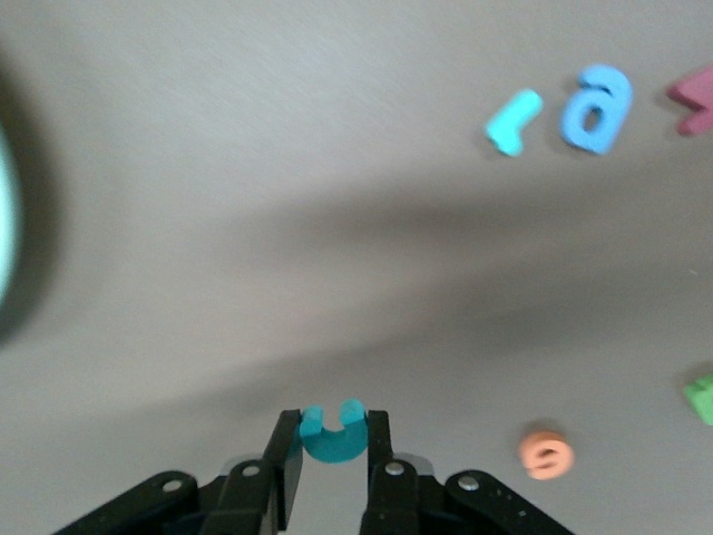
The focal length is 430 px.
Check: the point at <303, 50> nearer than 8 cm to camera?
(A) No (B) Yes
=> A
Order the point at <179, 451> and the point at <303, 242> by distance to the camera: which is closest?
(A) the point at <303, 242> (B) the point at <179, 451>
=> A
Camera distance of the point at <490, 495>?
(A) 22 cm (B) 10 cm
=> B
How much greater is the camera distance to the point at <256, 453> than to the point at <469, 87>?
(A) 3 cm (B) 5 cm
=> B
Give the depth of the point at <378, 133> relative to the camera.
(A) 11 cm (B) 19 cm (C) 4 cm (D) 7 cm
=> B
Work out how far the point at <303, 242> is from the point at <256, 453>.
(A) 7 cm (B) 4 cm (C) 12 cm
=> C
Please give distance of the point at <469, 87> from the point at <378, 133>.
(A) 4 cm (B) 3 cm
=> A
